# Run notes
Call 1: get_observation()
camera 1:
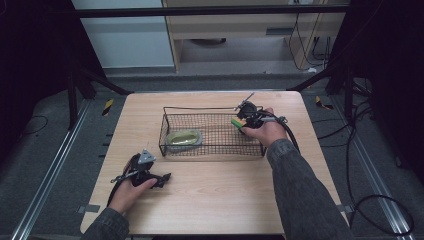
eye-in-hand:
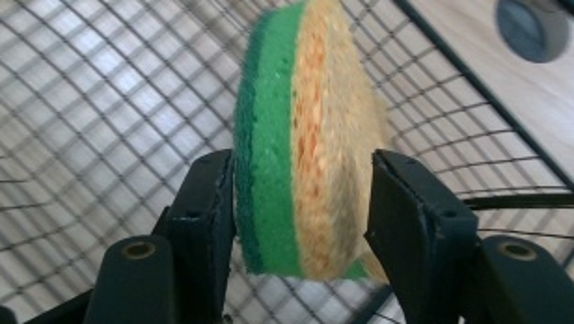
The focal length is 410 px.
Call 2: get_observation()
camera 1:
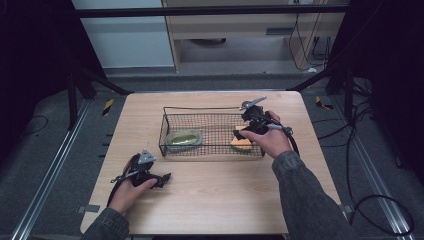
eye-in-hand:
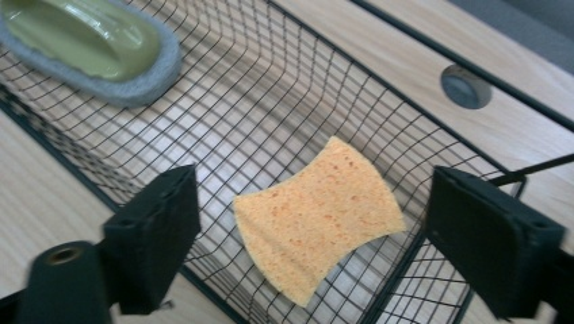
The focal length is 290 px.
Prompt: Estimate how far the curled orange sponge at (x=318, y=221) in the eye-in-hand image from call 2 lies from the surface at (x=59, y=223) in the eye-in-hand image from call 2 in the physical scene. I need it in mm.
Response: Straight line: 174 millimeters.

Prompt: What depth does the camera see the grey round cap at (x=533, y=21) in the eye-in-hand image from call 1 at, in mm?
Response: About 244 millimeters from the camera.

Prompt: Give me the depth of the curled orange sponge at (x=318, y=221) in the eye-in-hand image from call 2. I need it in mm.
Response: Roughly 185 millimeters from the viewpoint.

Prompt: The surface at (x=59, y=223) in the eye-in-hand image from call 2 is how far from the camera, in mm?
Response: 196 millimeters or so.

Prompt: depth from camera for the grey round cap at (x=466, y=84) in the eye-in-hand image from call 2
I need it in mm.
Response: Roughly 275 millimeters.

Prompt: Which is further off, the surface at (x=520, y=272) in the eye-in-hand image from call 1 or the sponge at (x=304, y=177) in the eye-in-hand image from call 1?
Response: That would be the sponge at (x=304, y=177) in the eye-in-hand image from call 1.

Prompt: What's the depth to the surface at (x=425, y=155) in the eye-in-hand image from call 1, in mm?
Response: Estimated at 208 millimeters.

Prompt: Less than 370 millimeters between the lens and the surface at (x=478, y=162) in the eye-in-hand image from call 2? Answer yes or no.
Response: yes

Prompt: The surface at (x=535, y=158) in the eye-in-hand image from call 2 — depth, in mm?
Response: 251 millimeters or so.

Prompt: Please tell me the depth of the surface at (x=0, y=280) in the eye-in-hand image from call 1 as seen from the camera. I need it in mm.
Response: Its depth is about 159 millimeters.

